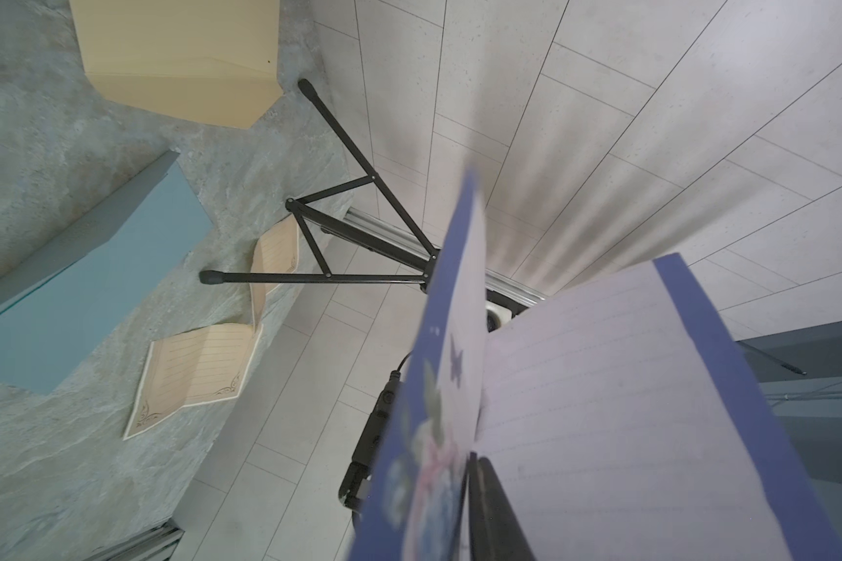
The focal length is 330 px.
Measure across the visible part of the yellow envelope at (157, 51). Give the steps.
True size ≈ 19.9 cm
Endpoints: (80, 51), (277, 51)
Size in the image = 277 − 80 = 197 px
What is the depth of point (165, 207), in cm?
34.4
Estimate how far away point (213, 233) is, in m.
0.427
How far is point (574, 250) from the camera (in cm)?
67.3
